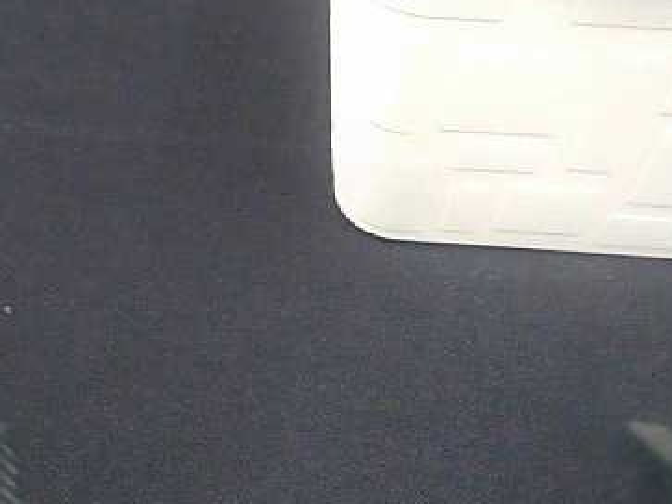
- Please report the distance between the lens and the white bin at pixel (591, 95). Report lengths in m. Round it.
- 0.36 m
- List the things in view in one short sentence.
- A white plastic basket or bin sits on a dark fabric surface, with parts of what looks like a gripper at the bottom corners.
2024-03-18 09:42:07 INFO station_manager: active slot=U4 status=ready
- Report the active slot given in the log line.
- U4
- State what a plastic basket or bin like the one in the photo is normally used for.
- It is normally used for storing or carrying things.
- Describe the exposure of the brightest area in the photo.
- Overexposed, nearly washed out
